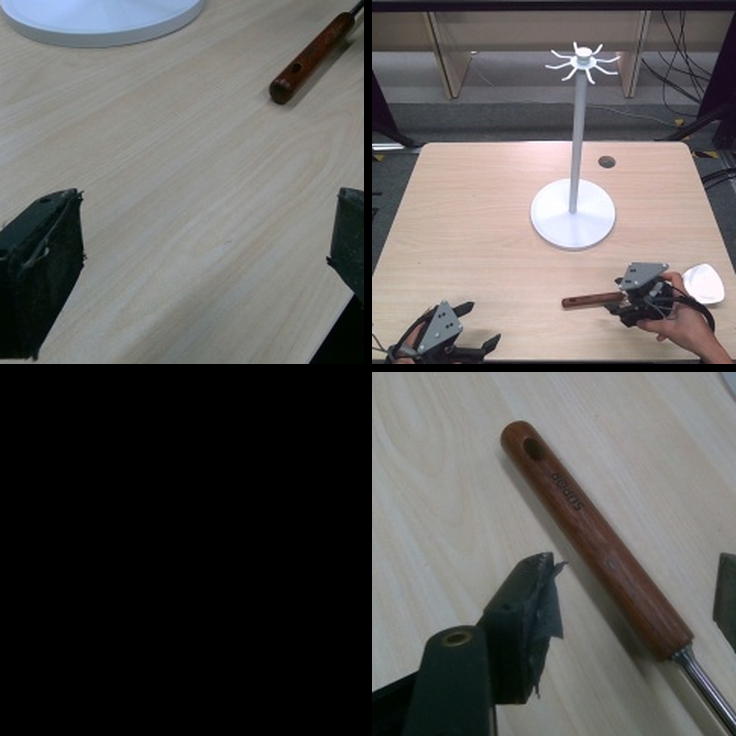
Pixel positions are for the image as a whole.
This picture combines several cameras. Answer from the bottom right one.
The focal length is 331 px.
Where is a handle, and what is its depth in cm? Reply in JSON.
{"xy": [595, 544], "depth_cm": 13.2}
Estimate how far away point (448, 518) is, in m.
0.150
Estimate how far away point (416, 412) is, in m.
0.170
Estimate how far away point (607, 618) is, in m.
0.140
